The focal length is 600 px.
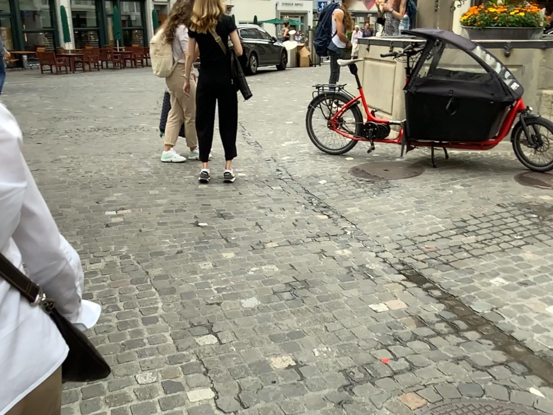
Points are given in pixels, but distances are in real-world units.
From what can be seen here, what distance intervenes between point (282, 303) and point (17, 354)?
2.29m

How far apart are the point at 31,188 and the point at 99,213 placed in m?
3.79

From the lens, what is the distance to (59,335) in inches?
42.4

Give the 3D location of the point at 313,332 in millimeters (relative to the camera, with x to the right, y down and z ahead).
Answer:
(180, 601, 2875)

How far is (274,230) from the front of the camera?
429cm

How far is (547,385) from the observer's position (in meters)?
2.45

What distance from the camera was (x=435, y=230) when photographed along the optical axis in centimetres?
420

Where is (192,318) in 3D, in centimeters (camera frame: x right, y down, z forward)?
(-42, 56, 300)

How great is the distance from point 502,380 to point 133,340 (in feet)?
5.39

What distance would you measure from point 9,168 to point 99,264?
112 inches

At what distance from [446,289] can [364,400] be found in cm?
119

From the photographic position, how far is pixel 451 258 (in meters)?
3.73

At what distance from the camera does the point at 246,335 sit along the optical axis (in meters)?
2.84

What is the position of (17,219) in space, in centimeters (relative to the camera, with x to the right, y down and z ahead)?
(-40, 2, 93)

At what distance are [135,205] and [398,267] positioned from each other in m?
2.24

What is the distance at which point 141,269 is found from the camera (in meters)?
3.58

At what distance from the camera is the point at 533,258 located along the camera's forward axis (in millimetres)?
3674

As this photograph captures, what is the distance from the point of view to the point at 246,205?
4849 mm
